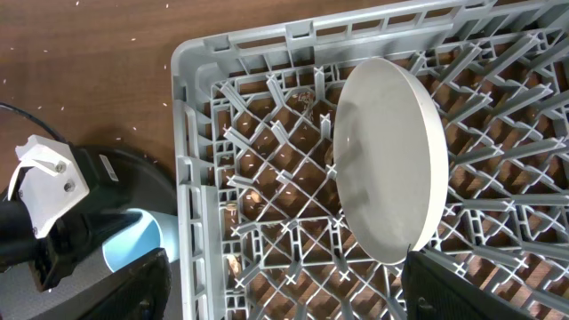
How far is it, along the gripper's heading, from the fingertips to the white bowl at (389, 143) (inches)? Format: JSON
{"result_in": 7.0}

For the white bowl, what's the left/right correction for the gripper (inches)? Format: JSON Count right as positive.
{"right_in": 3.9}

